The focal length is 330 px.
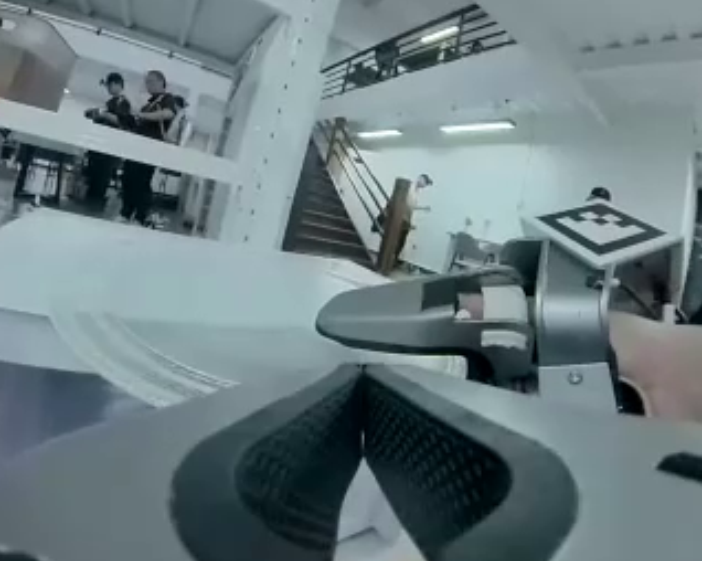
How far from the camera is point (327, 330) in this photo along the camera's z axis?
0.578 feet

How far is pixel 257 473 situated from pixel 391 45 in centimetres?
545.5

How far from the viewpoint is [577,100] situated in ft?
8.696

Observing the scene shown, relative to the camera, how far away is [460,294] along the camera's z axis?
6.06 inches

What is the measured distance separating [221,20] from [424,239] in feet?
14.003

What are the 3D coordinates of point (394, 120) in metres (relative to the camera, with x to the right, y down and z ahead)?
(0.655, -2.392, 4.577)

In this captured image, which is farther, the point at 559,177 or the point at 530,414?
the point at 559,177

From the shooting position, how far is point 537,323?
4.68 inches

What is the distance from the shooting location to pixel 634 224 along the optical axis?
5.41 inches

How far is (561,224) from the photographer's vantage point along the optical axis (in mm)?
151

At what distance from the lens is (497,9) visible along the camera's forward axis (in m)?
1.673

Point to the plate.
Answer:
[124,350]

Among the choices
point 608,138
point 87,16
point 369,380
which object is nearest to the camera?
point 369,380

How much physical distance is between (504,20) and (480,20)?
187.2 centimetres

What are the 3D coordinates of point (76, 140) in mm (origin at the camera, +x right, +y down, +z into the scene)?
(-531, -241, 492)

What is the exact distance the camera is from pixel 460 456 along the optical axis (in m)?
0.075

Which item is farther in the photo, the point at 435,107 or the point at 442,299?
the point at 435,107

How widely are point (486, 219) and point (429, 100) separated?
5.967 ft
